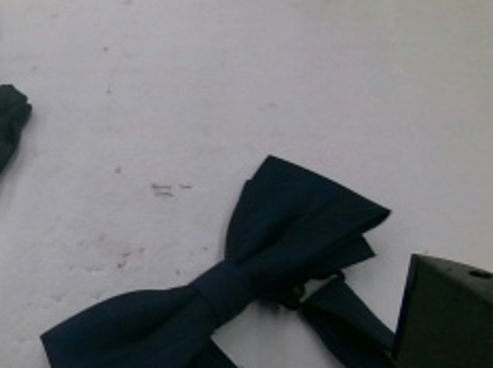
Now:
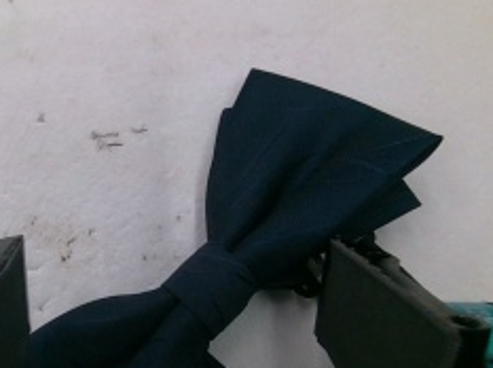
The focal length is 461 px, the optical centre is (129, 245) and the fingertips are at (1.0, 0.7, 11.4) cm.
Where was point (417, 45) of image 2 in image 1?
[389, 155]
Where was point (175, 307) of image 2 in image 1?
[194, 297]
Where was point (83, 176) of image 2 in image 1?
[142, 212]
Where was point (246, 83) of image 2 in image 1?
[263, 164]
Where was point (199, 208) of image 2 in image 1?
[221, 243]
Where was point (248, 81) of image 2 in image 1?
[265, 163]
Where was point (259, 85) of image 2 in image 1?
[272, 166]
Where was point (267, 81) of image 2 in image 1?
[278, 164]
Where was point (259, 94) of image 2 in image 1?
[271, 171]
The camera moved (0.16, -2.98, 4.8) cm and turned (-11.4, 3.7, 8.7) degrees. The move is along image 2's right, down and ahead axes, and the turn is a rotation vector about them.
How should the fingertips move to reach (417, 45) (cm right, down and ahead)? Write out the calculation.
Match in image 1: (389, 155)
Lens distortion: small
Without the rotation = (389, 155) rotated by (11.4, -3.7, -8.7) degrees = (343, 21)
Shift in x = 343 - 417 = -74 px
Pixels from centre = 343 - 129 = 214 px
Depth = (focal length · move right - pixels from centre · move ahead) / shift = (461 · 0.16 - 214 · 4.8) / (-74) = (73.76 - 1027.2) / (-74) = -953.44 / (-74) = 12.9 cm
Right of the camera ≈ 8.2 cm
Down from the camera ≈ -5.7 cm
Offset = (right, down, depth) - fingertips = (8.2, -5.7, 12.9) - (1.0, 0.7, 11.4) = (7.2, -6.4, 1.5) cm
Would closing now pinch that exact spot? no
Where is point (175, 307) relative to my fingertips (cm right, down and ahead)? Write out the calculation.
Match in image 1: (194, 297)
Lens distortion: small
Without the rotation = (194, 297) rotated by (11.4, -3.7, -8.7) degrees = (164, 197)
Shift in y = 197 - 307 = -110 px
Pixels from centre = 197 - 245 = -48 px
Depth = (focal length · move down - pixels from centre · move ahead) / shift = (461 · (-2.98) - (-48) · 4.8) / (-110) = (-1373.78 - (-230.4)) / (-110) = -1143.38 / (-110) = 10.4 cm
Right of the camera = (x - centre x) · depth / focal length = (175 - 129) · 10.4 / 461 = 1.0 cm
Down from the camera = (y - centre y) · depth / focal length = (307 - 245) · 10.4 / 461 = 1.4 cm
Offset = (right, down, depth) - fingertips = (1.0, 1.4, 10.4) - (1.0, 0.7, 11.4) = (0.0, 0.7, -1.0) cm
Would closing now pinch that exact spot? yes
